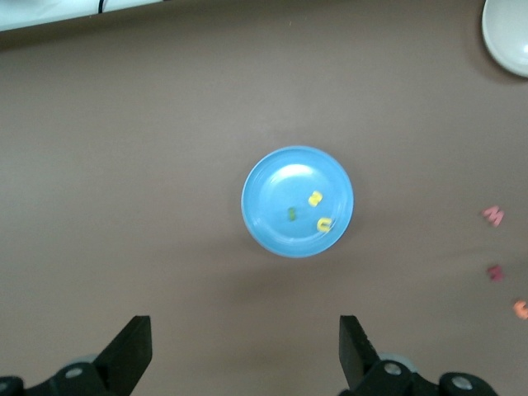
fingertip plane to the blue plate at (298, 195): 42.9 cm
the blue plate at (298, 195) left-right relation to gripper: right
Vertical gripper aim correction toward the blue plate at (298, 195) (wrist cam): up
